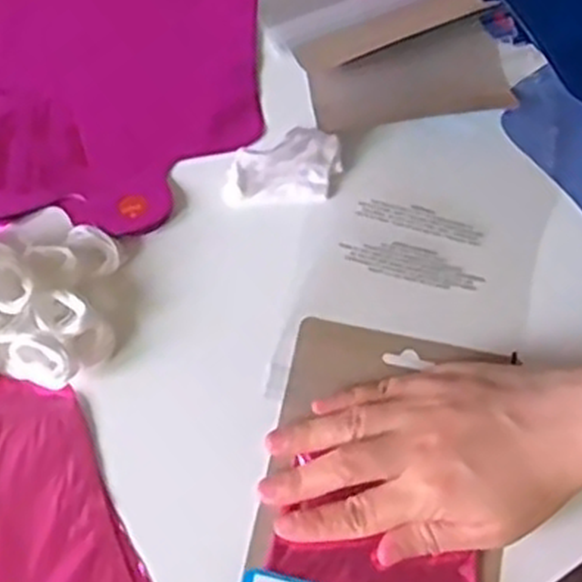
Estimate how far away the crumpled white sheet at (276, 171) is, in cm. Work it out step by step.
Edges: (227, 175), (343, 169)
Real span ≈ 6.2 cm
Apparent span = √((343 − 227)² + (175 − 169)²) = 116 px
Focal length ≈ 860 px
Depth = focal length × real span ÷ apparent span = 860 × 6.2 ÷ 116 = 46.0 cm
